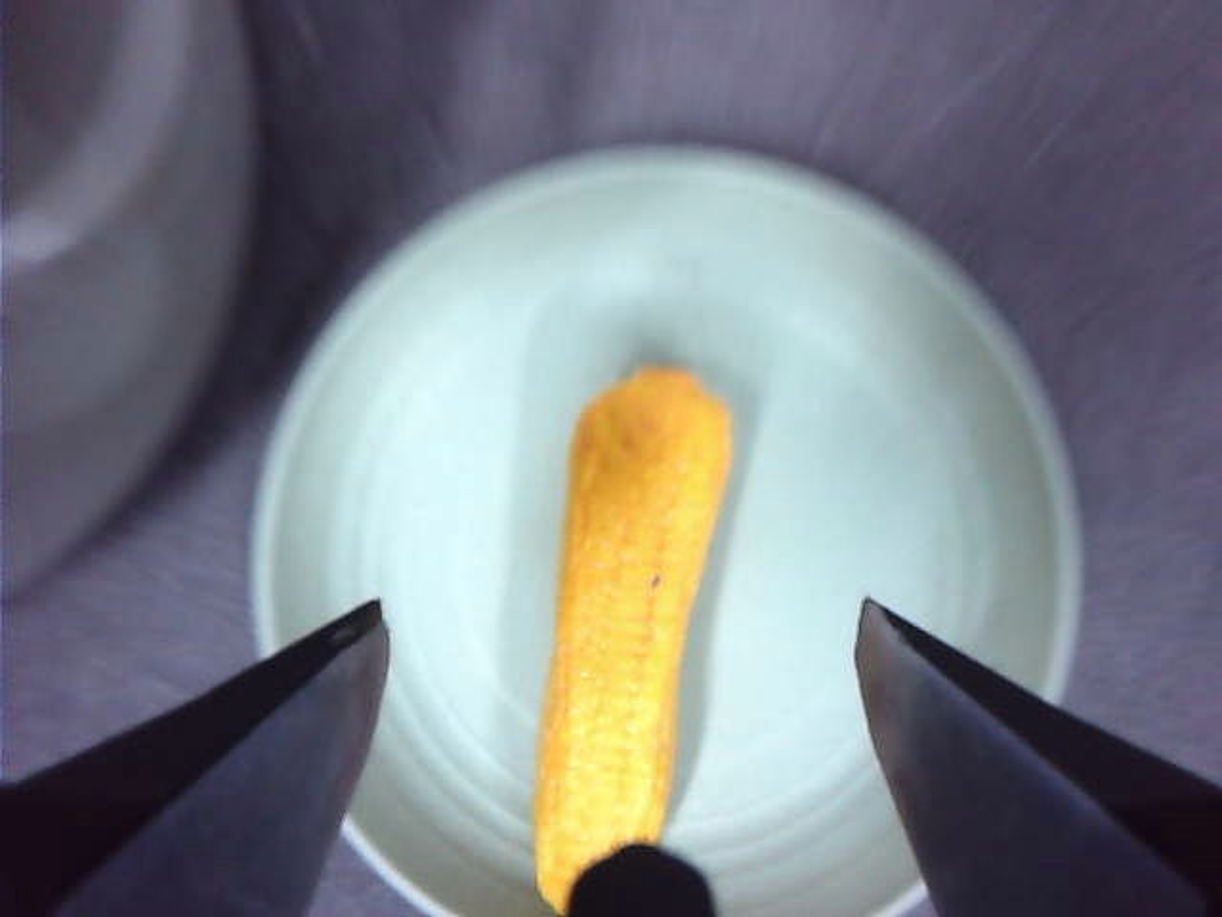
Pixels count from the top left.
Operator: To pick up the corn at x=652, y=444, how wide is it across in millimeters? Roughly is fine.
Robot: About 30 millimeters, judging by the image.
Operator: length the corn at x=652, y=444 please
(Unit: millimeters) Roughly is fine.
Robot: About 113 millimeters.
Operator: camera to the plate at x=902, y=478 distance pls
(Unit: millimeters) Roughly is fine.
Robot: The plate at x=902, y=478 sits about 232 millimeters away.
